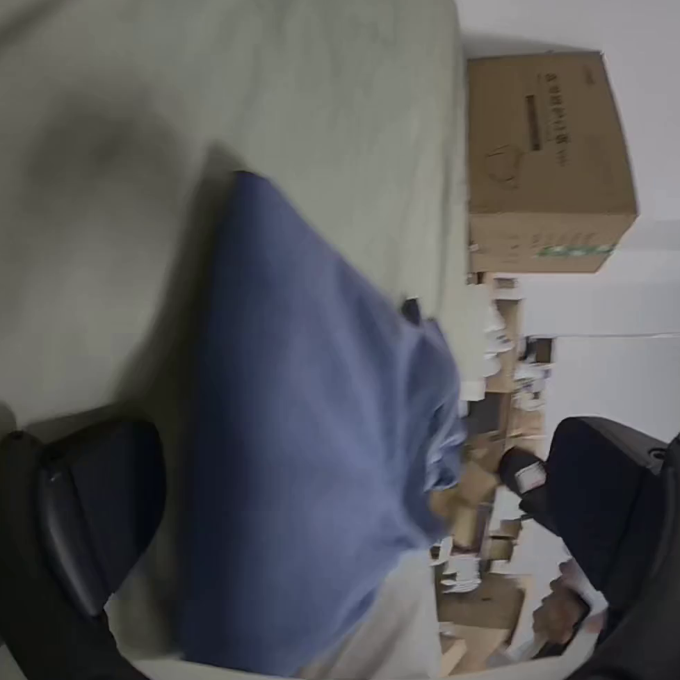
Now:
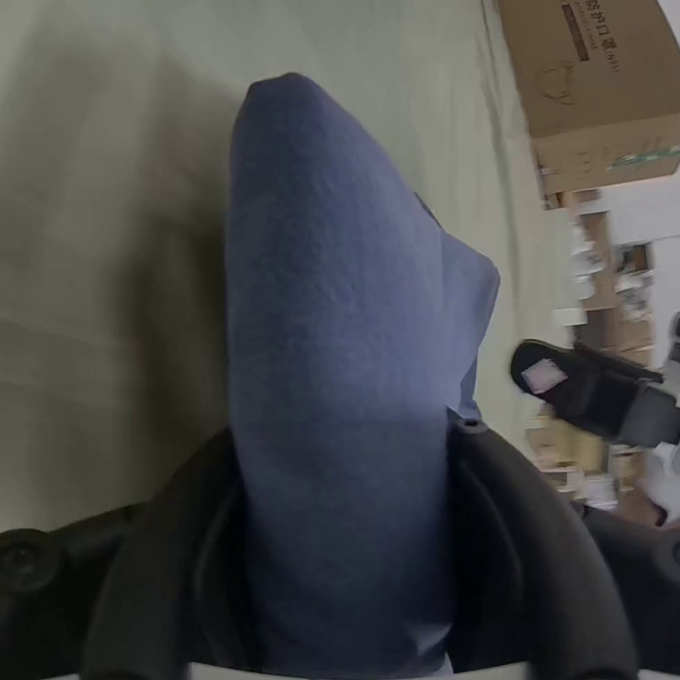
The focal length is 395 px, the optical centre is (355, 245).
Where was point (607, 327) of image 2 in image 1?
[500, 410]
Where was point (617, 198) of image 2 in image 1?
[533, 289]
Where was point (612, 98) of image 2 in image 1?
[553, 190]
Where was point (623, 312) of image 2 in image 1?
[517, 399]
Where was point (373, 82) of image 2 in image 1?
[366, 95]
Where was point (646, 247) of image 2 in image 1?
[551, 341]
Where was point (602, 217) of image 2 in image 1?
[515, 305]
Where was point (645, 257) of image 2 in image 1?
[549, 350]
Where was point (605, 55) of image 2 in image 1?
[556, 149]
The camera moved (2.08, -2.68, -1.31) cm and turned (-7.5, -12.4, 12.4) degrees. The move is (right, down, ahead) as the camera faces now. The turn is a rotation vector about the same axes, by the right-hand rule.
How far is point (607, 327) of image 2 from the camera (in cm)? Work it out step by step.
In image 1: (500, 410)
Lens distortion: too large to triangulate
Estimated depth ≈ 240.6 cm
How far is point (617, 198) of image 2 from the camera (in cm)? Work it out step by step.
In image 1: (533, 289)
Lens distortion: too large to triangulate
Estimated depth ≈ 270.1 cm
